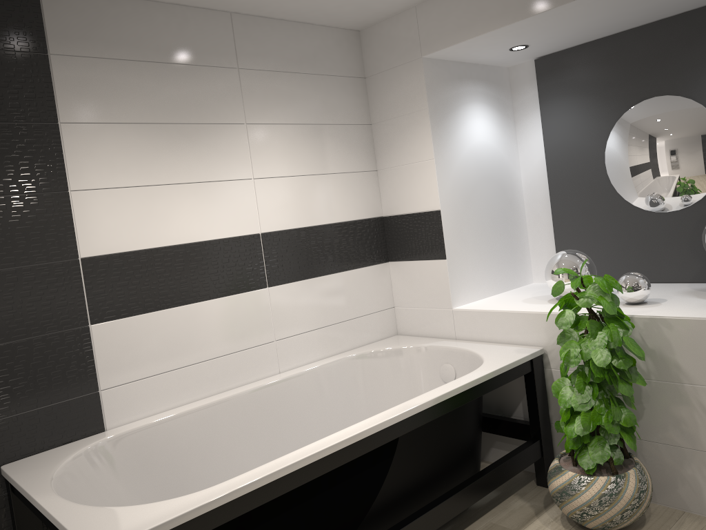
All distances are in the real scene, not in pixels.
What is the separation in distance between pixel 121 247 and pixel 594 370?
204 cm

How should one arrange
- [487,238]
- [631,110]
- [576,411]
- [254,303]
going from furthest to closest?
[487,238], [631,110], [254,303], [576,411]

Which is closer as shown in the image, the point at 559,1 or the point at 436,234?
the point at 559,1

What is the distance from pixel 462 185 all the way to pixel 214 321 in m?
1.60

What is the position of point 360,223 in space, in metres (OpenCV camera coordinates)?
(0.05, -0.13, 3.60)

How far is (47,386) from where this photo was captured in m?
2.42

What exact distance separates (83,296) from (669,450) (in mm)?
2571

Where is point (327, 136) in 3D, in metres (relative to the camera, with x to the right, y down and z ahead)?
(-0.15, -0.61, 3.46)

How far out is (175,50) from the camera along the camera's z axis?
2859mm

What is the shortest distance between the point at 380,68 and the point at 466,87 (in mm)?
517

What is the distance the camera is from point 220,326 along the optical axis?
9.67 ft

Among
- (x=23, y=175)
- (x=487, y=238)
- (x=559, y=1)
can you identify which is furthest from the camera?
(x=487, y=238)

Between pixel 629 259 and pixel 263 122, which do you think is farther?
pixel 629 259

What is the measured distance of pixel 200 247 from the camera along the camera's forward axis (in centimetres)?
290

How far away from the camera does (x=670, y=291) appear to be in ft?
10.2

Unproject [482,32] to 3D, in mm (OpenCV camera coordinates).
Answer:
(644, -1060, 3046)

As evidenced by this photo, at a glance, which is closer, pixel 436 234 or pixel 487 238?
pixel 436 234

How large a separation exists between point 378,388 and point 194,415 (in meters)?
1.09

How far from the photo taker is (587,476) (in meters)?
2.48

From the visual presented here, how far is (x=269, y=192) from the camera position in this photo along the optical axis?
3.18 m

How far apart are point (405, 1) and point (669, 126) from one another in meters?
1.54

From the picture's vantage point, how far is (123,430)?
2.54m

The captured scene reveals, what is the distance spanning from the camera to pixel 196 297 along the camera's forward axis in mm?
2868
